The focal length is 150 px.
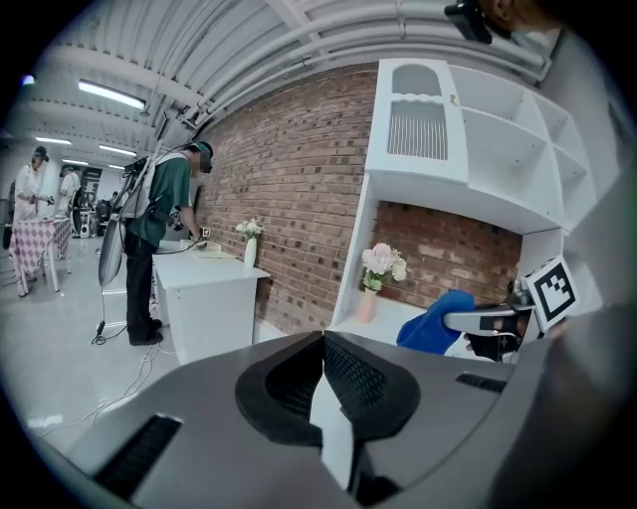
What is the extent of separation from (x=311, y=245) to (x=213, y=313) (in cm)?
64.3

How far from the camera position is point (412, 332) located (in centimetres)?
21.3

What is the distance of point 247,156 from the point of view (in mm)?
1122

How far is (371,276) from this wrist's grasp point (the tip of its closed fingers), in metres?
0.395

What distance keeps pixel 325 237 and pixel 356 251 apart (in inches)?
14.16

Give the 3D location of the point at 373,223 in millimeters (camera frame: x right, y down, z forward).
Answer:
(253, -163, 702)

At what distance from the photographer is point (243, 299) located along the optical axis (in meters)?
0.812

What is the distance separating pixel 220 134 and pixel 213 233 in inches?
53.54

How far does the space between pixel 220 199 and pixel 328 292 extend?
1385mm

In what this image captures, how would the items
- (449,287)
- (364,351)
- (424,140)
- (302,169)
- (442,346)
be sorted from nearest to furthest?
(364,351)
(442,346)
(424,140)
(449,287)
(302,169)

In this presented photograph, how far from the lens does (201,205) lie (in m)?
1.499

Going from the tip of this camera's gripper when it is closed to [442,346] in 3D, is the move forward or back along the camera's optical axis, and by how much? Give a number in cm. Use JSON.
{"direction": "forward", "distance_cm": 7.6}

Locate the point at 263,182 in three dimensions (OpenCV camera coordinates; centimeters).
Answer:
(-43.6, -55.6, 102.1)

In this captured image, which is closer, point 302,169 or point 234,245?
point 302,169

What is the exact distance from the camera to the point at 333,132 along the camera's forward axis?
77.8 cm

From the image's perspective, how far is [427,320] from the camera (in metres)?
0.198

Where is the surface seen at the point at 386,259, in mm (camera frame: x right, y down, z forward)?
(194, 10, 430)

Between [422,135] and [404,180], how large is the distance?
154 mm

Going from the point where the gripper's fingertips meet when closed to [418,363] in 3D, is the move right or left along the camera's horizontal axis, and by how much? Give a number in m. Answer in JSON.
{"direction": "right", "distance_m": 0.042}

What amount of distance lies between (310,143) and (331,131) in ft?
0.525

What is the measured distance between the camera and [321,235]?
32.39 inches

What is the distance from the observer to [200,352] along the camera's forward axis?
23.53 inches

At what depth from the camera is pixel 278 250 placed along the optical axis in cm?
95.5

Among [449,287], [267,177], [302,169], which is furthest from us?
[267,177]

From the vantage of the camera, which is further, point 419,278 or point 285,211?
point 285,211

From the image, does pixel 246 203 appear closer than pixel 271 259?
No

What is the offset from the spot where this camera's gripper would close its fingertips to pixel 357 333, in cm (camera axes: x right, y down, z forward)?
(11.0, 19.9, 34.7)
